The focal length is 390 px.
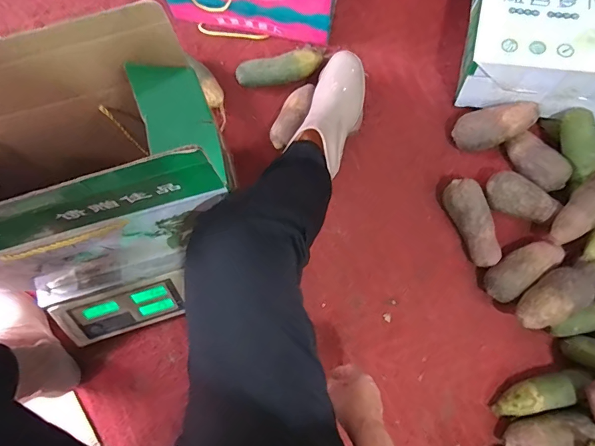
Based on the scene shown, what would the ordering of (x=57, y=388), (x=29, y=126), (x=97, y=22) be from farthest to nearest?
(x=57, y=388), (x=29, y=126), (x=97, y=22)

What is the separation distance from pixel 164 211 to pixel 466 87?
0.611 meters

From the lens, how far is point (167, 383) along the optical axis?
2.298 feet

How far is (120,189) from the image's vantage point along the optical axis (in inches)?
12.83

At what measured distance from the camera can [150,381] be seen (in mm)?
706

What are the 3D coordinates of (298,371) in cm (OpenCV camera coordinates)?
(0.1, 15.8, 40.7)

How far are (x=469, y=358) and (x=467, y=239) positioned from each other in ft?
0.715

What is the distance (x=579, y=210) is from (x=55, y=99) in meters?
0.792

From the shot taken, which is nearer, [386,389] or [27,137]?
[27,137]

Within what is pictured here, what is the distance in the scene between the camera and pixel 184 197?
0.388 meters

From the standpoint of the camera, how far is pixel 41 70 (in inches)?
14.23

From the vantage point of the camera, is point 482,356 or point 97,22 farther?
point 482,356

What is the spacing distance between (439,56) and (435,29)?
0.207 ft

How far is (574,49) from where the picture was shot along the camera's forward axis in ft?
2.081

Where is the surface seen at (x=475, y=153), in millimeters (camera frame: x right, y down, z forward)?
(360, -141, 772)

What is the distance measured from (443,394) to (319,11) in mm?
737

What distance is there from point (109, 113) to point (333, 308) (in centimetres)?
48.8

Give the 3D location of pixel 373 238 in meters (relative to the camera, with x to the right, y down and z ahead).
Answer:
(0.149, 0.030, 0.745)

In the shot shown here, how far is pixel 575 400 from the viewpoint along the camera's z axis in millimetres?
637

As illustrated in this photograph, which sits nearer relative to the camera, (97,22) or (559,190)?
(97,22)

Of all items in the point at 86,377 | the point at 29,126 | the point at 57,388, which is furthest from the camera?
the point at 86,377

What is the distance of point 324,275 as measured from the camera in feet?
2.402

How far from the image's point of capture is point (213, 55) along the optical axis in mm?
848
